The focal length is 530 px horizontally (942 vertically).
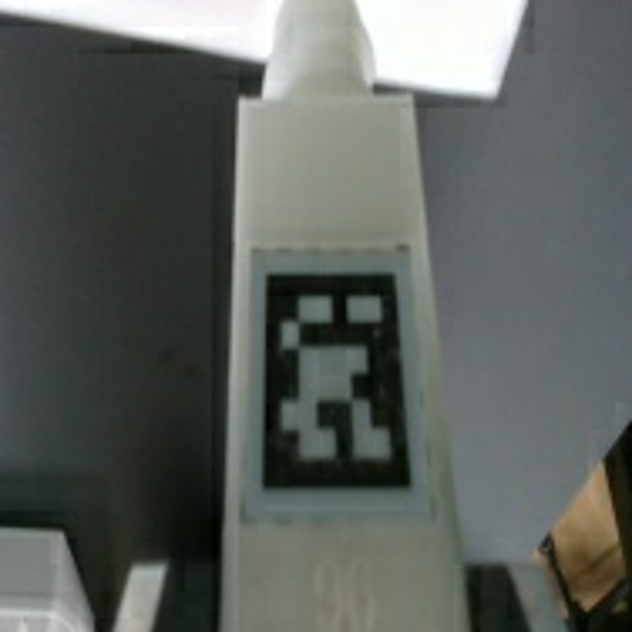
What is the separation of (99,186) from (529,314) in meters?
0.20

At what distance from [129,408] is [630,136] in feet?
0.83

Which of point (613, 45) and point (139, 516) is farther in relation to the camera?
point (139, 516)

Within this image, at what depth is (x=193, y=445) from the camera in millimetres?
318

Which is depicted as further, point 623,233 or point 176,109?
point 623,233

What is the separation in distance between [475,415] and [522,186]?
106 mm

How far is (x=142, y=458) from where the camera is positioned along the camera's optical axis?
324mm

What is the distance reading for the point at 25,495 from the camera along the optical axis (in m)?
0.34

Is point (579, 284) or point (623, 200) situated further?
point (579, 284)

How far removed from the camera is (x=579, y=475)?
0.35 m

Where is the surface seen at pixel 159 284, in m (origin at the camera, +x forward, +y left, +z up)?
(0.247, 0.073, 0.008)

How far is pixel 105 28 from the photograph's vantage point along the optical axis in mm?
143

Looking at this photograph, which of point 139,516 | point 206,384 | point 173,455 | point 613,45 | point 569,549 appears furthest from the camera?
point 569,549

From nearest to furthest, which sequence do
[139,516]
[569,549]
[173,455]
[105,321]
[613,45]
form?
[613,45], [105,321], [173,455], [139,516], [569,549]

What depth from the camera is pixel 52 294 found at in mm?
247

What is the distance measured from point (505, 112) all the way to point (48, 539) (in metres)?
0.33

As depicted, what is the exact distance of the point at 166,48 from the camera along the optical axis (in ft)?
0.49

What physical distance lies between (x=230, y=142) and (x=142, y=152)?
35 mm

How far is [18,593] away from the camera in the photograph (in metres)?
0.36

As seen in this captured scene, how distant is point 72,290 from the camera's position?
24.7cm

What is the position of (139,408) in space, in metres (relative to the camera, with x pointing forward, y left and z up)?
(0.298, 0.100, -0.029)

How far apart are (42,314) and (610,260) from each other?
269 millimetres

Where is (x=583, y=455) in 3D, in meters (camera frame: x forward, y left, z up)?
(0.342, -0.168, -0.050)
